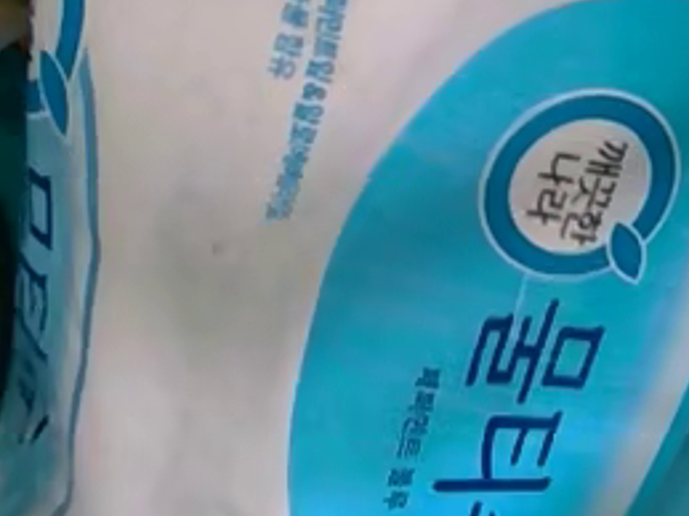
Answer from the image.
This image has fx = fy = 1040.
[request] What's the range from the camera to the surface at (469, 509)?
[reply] Roughly 11.3 cm from the viewpoint.
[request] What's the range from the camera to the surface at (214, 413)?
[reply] Roughly 10.8 cm from the viewpoint.
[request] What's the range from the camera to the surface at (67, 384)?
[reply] Roughly 10.9 cm from the viewpoint.
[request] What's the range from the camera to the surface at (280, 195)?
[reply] Roughly 9.8 cm from the viewpoint.
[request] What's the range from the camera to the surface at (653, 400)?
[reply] Roughly 11.0 cm from the viewpoint.
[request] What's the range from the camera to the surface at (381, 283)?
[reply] Roughly 10.1 cm from the viewpoint.
